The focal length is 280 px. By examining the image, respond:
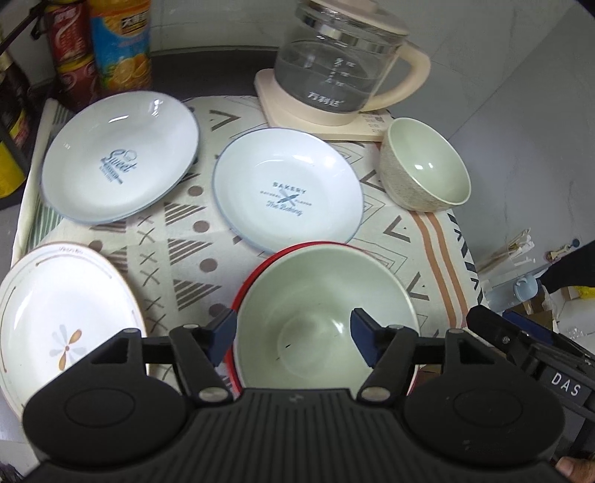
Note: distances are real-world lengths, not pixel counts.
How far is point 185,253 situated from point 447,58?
0.704 m

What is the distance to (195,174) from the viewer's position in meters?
0.298

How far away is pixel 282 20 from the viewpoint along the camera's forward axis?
33.8 centimetres

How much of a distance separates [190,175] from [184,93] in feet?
0.502

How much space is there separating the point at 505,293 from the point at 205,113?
80.7 cm

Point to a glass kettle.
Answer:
(342, 63)

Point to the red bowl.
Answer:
[257, 275]

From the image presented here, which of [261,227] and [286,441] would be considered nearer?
[286,441]

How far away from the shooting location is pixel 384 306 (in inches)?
8.79

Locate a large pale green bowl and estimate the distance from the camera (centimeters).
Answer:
(327, 312), 24.7 centimeters

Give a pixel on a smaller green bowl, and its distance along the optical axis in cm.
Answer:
(428, 175), 39.1 cm

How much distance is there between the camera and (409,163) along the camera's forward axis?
15.64 inches

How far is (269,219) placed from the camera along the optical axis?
303 mm

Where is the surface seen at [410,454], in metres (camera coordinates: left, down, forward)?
(-0.022, 0.040, 0.039)

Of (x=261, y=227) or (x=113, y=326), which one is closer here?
(x=113, y=326)

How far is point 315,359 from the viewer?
9.32 inches

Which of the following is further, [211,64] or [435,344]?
[211,64]

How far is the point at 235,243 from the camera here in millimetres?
281

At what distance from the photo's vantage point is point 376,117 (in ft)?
1.325

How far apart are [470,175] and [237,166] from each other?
2.944ft

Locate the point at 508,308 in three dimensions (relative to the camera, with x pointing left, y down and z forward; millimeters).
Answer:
(-603, 173, 594)
